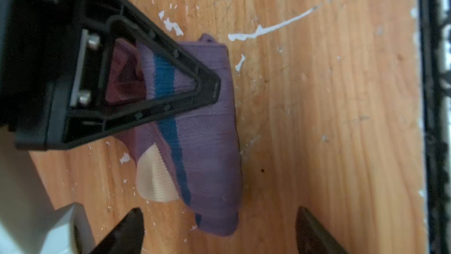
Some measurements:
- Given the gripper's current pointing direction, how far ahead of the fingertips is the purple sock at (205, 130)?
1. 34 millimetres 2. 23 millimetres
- 1
